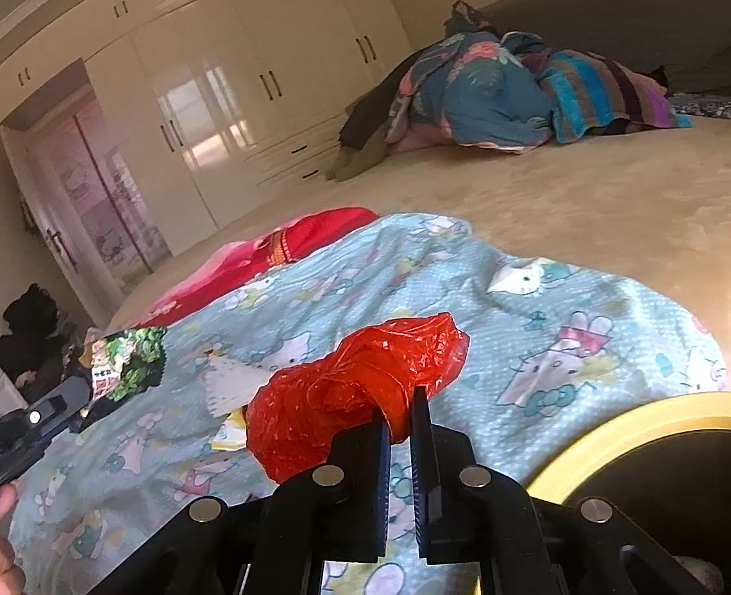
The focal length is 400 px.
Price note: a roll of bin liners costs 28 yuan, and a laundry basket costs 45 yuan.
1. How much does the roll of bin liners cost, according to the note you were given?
The roll of bin liners costs 28 yuan.
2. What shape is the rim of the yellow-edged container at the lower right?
Round and curved
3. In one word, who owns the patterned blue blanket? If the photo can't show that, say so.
Unknown
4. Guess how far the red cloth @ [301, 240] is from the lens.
Roughly 843 mm from the viewpoint.
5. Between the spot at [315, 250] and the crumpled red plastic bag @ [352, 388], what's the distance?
Around 708 mm, point to point.
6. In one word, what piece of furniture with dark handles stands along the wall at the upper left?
Wardrobe
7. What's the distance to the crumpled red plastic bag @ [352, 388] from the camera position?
The camera is 113 mm from the crumpled red plastic bag @ [352, 388].
